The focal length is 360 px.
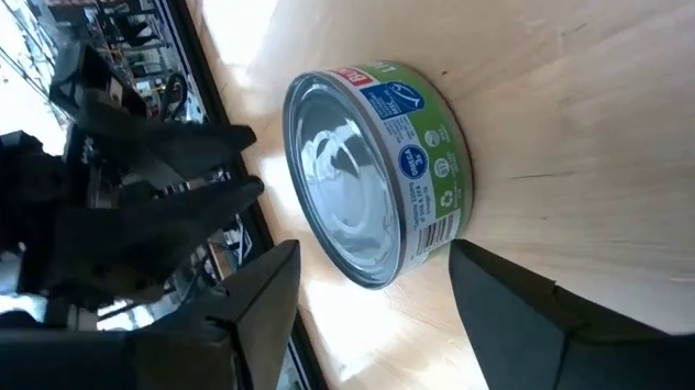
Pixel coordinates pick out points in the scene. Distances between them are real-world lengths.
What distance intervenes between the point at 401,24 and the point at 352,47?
0.035 m

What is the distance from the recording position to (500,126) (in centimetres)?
10.5

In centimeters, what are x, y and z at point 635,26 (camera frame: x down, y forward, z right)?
(-3.3, 7.1, 5.7)

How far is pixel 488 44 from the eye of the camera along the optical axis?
9.9 cm

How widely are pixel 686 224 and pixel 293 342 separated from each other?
420mm

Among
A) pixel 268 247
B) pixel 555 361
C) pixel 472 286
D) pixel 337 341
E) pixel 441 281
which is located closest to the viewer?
pixel 555 361

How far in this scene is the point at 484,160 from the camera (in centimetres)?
11.4

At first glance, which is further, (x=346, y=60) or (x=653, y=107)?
(x=346, y=60)

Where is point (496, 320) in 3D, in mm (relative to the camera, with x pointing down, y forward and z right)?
(29, 82, 34)

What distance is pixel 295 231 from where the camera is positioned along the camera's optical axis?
0.341 m

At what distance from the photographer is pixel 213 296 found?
7.0cm

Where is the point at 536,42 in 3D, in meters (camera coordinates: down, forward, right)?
(-0.038, 0.088, 0.046)

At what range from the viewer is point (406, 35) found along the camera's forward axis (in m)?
0.125

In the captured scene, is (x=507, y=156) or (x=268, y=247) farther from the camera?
(x=268, y=247)

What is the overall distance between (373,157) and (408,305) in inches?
4.40

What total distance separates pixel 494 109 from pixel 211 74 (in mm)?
386

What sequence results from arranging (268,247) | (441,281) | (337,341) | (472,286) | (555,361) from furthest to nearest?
(268,247)
(337,341)
(441,281)
(472,286)
(555,361)

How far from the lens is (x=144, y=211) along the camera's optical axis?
0.502 feet

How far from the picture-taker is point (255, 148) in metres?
0.364

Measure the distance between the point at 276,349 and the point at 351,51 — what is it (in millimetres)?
127

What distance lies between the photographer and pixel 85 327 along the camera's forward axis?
5.51 inches

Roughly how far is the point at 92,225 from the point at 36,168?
0.045m

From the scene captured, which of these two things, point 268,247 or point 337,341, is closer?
point 337,341
